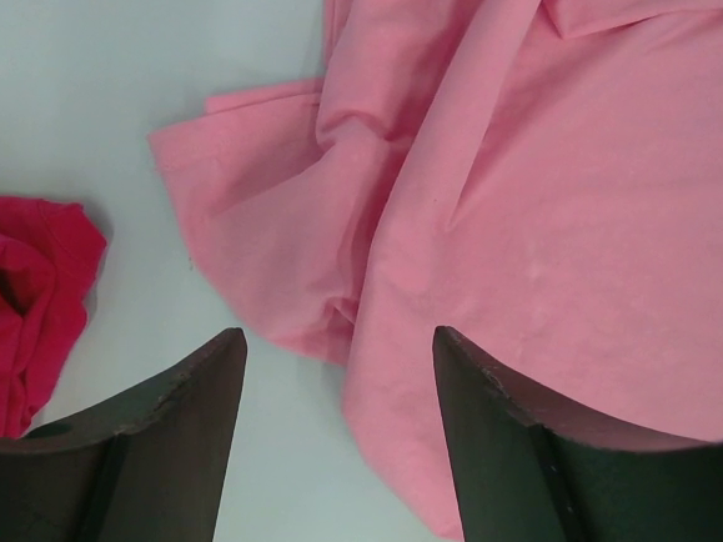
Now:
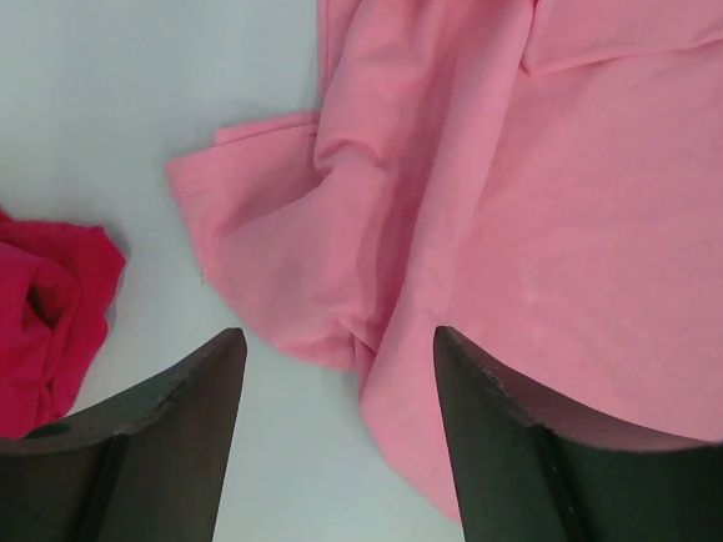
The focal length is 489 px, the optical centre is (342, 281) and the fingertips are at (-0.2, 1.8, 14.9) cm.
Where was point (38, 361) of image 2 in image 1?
[8, 351]
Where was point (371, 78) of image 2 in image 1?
[381, 39]
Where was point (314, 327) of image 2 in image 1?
[309, 316]
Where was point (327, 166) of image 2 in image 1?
[330, 140]
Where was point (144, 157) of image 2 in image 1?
[127, 127]
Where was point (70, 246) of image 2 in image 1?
[44, 225]
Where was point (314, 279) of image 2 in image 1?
[310, 263]
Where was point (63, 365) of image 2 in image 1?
[37, 355]
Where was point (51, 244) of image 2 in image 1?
[23, 222]
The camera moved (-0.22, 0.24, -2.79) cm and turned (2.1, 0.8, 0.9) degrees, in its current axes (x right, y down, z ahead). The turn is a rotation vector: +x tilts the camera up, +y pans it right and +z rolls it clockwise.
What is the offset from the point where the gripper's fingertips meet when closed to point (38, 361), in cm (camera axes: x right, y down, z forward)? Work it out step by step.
Match in image 1: (8, 351)
Lens distortion: small
With the camera's turn undone = (8, 351) rotated by (-2.1, -0.8, -0.9) degrees = (-3, 376)
Shift in x = -3 - 38 = -41 px
Pixels from centre = -3 - 342 = -345 px
Depth = (focal length * move right - pixels from centre * move ahead) / shift = (489 * (-0.22) - (-345) * (-2.79)) / (-41) = (-107.58 - 962.55) / (-41) = -1070.13 / (-41) = 26.1 cm
Right of the camera ~ -16.4 cm
Down from the camera ~ 4.3 cm
From the fingertips = (right, down, depth) - fingertips = (-16.4, 4.3, 26.1) - (-0.2, 1.8, 14.9) = (-16.2, 2.5, 11.2) cm
Is that point where the fingertips would close? no
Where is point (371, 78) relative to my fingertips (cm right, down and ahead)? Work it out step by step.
Match in image 1: (381, 39)
Lens distortion: small
With the camera's turn undone = (381, 39) rotated by (-2.1, -0.8, -0.9) degrees = (370, 61)
Shift in y = 61 - 78 = -17 px
Pixels from centre = 61 - 281 = -220 px
Depth = (focal length * move down - pixels from centre * move ahead) / shift = (489 * 0.24 - (-220) * (-2.79)) / (-17) = (117.36 - 613.8) / (-17) = -496.44 / (-17) = 29.2 cm
Right of the camera = (x - centre x) * depth / focal length = (371 - 342) * 29.2 / 489 = 1.7 cm
Down from the camera = (y - centre y) * depth / focal length = (78 - 281) * 29.2 / 489 = -12.1 cm
From the fingertips = (right, down, depth) - fingertips = (1.7, -12.1, 29.2) - (-0.2, 1.8, 14.9) = (1.9, -13.9, 14.3) cm
Is that point where the fingertips would close? no
